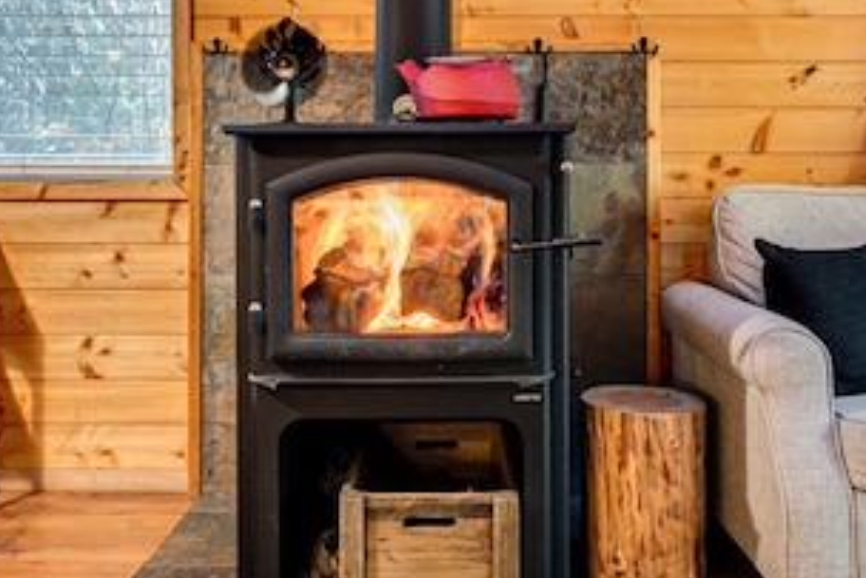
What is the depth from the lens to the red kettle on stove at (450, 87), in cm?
204.7
